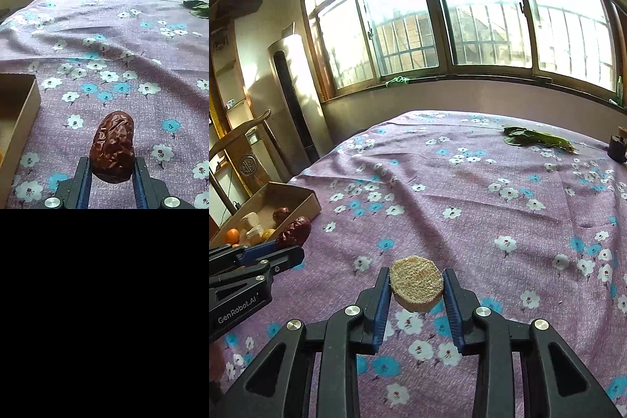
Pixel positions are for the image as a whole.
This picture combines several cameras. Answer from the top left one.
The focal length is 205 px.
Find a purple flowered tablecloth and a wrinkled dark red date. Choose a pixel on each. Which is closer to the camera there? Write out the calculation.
Purple flowered tablecloth: at (179, 84), depth ≈ 25.0 cm
Wrinkled dark red date: at (113, 146), depth ≈ 10.9 cm
Depths: 10.9 < 25.0
Closer to the camera: wrinkled dark red date
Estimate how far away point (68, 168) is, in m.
0.188
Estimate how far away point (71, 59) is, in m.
0.296
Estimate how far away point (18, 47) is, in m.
0.338
